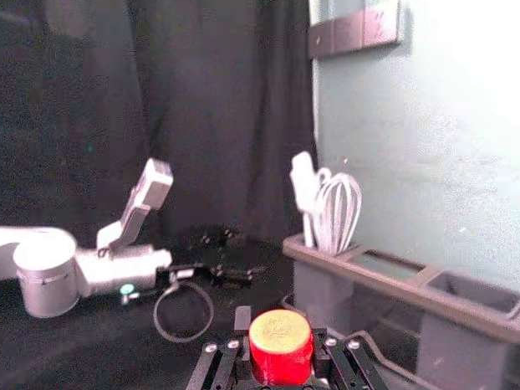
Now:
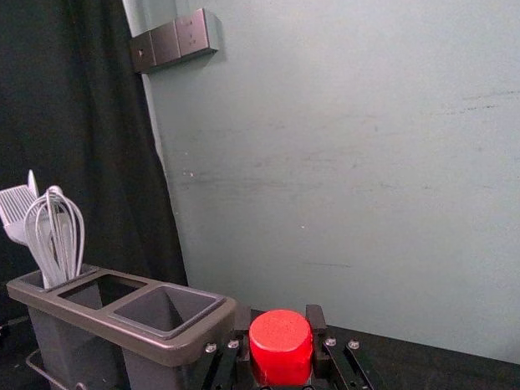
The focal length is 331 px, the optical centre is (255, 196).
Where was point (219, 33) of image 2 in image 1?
[408, 25]
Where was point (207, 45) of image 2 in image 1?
[395, 38]
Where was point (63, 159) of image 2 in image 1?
[239, 133]
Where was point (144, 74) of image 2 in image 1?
[315, 59]
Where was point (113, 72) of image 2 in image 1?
[289, 57]
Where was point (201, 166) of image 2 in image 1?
[357, 154]
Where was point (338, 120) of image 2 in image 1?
out of view
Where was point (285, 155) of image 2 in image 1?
[459, 155]
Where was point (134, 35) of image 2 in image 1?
[313, 22]
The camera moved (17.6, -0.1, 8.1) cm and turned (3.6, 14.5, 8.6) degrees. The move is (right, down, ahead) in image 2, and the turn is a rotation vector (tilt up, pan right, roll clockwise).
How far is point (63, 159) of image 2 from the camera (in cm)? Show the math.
In image 1: (239, 133)
Lens distortion: small
Corrected for the turn = (239, 133) rotated by (-3.6, -14.5, -8.6) degrees = (145, 161)
Shift in x = 145 − 63 = 82 px
Pixels from centre = 145 − 255 = -110 px
Depth = (focal length × move right − pixels from centre × move ahead) ÷ shift = (331 × 17.6 − (-110) × 8.1) ÷ 82 = (5825.6 − (-891)) ÷ 82 = 6716.6 ÷ 82 = 81.9 cm
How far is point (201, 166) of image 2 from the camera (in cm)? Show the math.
In image 1: (357, 154)
Lens distortion: small
Corrected for the turn = (357, 154) rotated by (-3.6, -14.5, -8.6) degrees = (265, 168)
Shift in x = 265 − 201 = 64 px
Pixels from centre = 265 − 255 = 10 px
Depth = (focal length × move right − pixels from centre × move ahead) ÷ shift = (331 × 17.6 − 10 × 8.1) ÷ 64 = (5825.6 − 81) ÷ 64 = 5744.6 ÷ 64 = 89.8 cm
